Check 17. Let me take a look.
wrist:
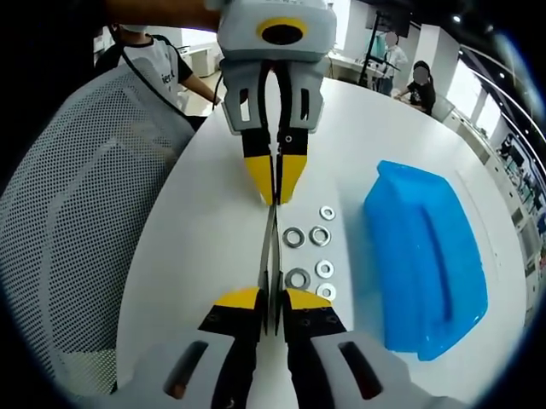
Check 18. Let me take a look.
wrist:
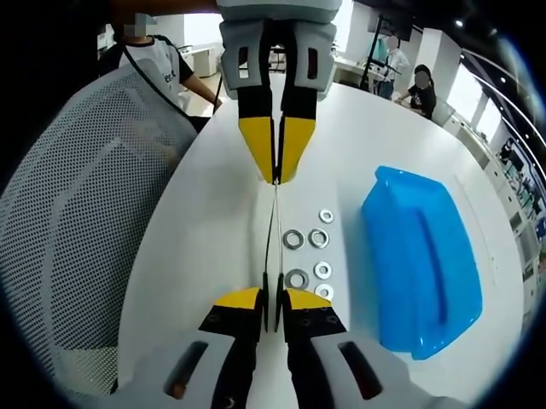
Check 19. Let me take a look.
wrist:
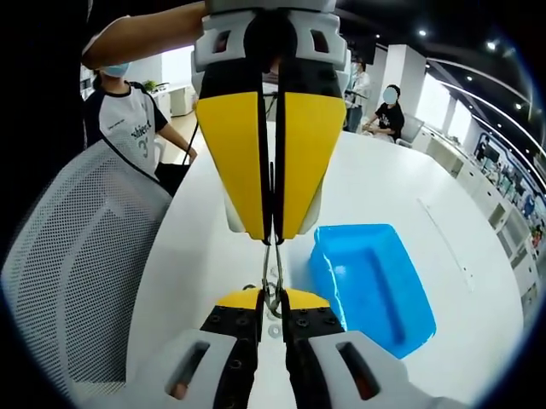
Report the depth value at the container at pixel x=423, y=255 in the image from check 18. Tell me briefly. The depth is 0.148m.
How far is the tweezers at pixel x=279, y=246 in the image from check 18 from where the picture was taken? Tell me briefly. Around 0.150m.
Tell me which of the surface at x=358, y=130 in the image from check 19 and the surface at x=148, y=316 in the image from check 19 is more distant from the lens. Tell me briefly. The surface at x=358, y=130 in the image from check 19.
